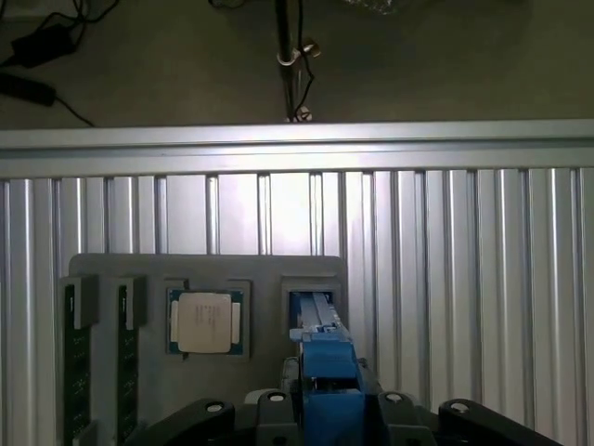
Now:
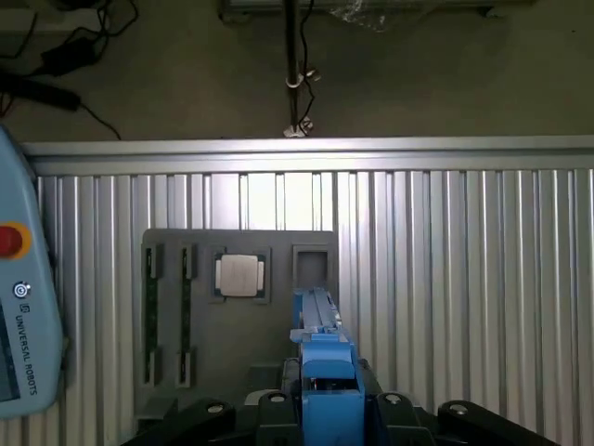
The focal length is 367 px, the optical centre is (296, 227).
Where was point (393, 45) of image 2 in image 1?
[400, 31]
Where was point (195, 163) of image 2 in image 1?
[145, 161]
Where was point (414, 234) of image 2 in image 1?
[455, 259]
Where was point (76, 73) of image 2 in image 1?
[51, 64]
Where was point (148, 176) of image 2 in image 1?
[77, 179]
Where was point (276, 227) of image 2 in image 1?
[258, 250]
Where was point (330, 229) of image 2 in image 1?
[336, 253]
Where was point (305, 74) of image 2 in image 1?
[302, 49]
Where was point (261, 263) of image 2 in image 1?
[236, 305]
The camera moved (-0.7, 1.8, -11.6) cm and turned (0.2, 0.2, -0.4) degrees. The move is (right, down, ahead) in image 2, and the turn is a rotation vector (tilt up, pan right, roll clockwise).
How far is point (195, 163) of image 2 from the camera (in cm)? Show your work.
Same point in image 1: (145, 161)
Lens distortion: small
With the camera's turn undone = (145, 161) rotated by (-0.2, -0.2, 0.4) degrees = (144, 161)
Disparity in x = 144 − 195 = -51 px
Pixels from centre = 144 − 296 = -152 px
Depth = (focal length × move right − pixels from centre × move ahead) / disparity = (367 × (-0.7) − (-152) × (-11.6)) / (-51) = (-256.9 − 1763.2) / (-51) = -2020.1 / (-51) = 39.6 cm
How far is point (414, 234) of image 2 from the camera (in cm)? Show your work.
Same point in image 1: (455, 259)
Lens distortion: small
With the camera's turn undone = (455, 259) rotated by (-0.2, -0.2, 0.4) degrees = (453, 261)
Disparity in x = 453 − 414 = 39 px
Pixels from centre = 453 − 296 = 157 px
Depth = (focal length × move right − pixels from centre × move ahead) / disparity = (367 × (-0.7) − 157 × (-11.6)) / 39 = (-256.9 − (-1821.2)) / 39 = 1564.3 / 39 = 40.1 cm
